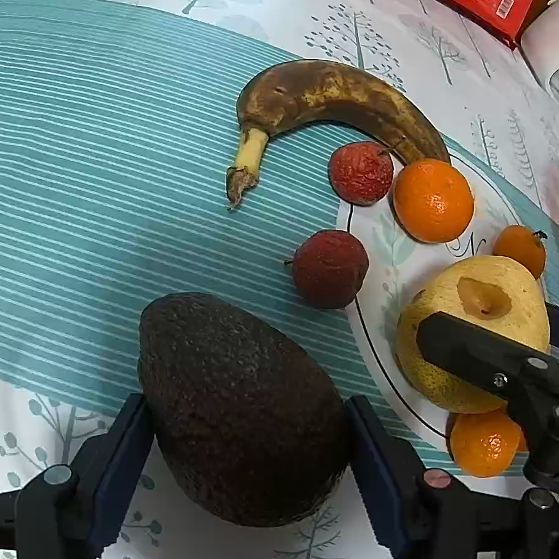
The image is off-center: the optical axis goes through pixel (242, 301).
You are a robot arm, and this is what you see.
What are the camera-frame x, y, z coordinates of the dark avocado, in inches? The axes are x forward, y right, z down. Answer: (3.6, 0.1, 1.1)
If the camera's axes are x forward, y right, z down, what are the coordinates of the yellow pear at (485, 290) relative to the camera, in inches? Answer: (5.1, 3.8, -0.2)
